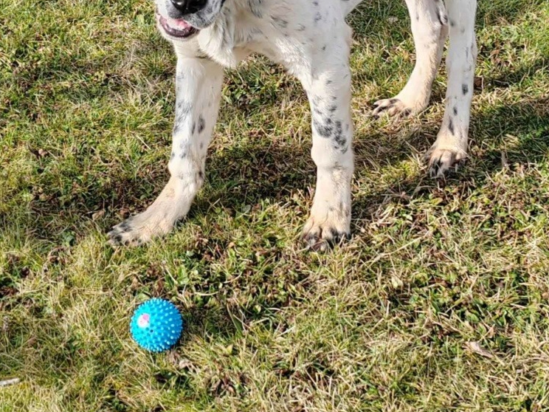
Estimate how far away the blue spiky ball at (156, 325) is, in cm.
288.5
